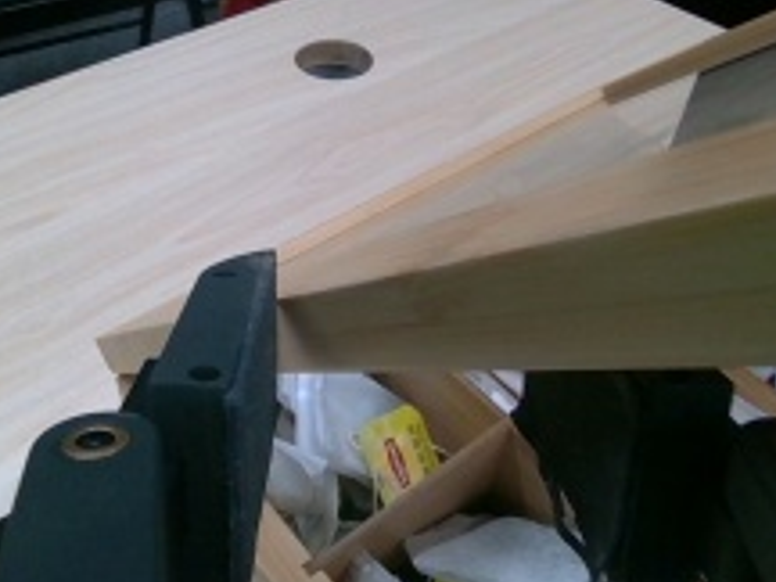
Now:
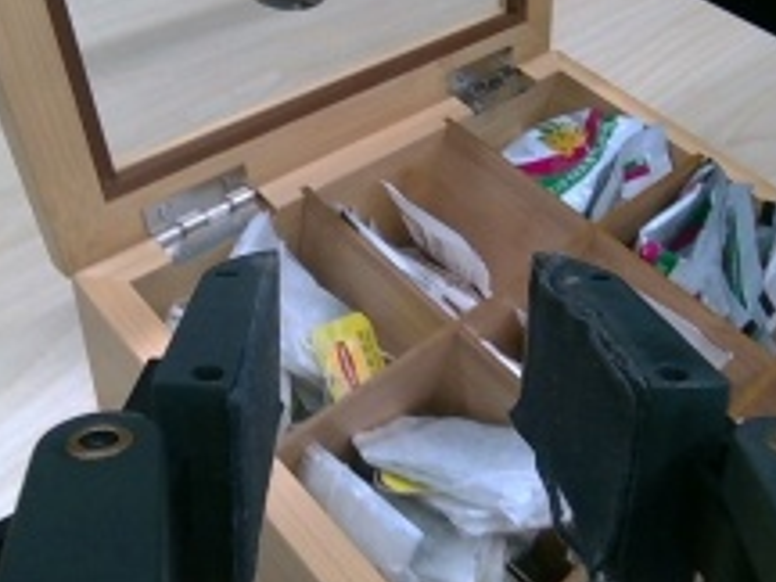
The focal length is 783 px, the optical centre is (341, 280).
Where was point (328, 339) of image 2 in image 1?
[377, 436]
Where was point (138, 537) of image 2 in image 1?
on the gripper
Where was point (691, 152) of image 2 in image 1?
hidden
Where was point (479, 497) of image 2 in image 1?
out of view
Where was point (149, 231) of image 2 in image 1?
hidden
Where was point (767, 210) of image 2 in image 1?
out of view
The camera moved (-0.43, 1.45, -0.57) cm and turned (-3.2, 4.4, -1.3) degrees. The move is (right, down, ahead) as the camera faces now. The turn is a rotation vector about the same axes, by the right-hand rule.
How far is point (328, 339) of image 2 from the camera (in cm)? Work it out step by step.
In image 1: (377, 436)
Lens distortion: small
With the camera's turn undone = (377, 436) rotated by (3.2, -4.4, 1.3) degrees = (314, 391)
Disparity in y = 391 - 339 = 52 px
Pixels from centre = 391 - 280 = 111 px
Depth = (focal length · move down - pixels from centre · move ahead) / disparity = (783 · 1.45 - 111 · (-0.57)) / 52 = (1135.35 - (-63.27)) / 52 = 1198.62 / 52 = 23.1 cm
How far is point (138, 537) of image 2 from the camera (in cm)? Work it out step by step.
In image 1: it moves with the camera, so can't triangulate
Depth by eye ≈ 5.9 cm
